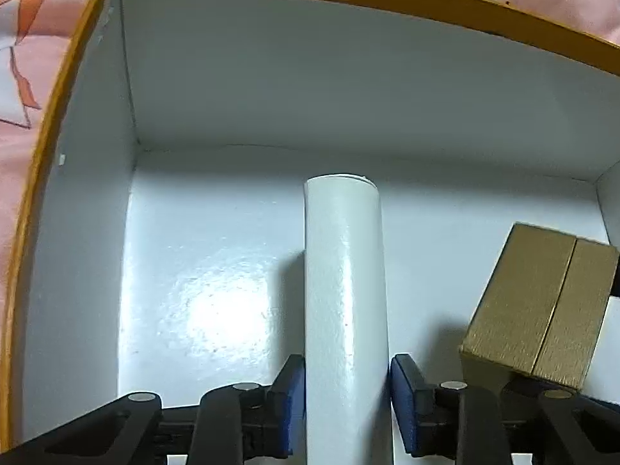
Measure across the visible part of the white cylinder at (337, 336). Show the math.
Actual span ≈ 2.8 cm
Edge pixels: (304, 337), (388, 335)
Span in the image = √((388 − 304)² + (337 − 335)²) = 84 px
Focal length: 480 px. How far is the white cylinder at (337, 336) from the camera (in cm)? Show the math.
Depth = focal length × actual span / span in the image = 480 × 2.8 / 84 = 16.0 cm
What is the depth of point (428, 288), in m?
0.245
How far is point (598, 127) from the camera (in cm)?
25.1
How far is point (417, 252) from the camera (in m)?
0.251
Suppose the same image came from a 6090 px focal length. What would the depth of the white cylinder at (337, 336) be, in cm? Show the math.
Depth = focal length × actual span / span in the image = 6090 × 2.8 / 84 = 203.0 cm
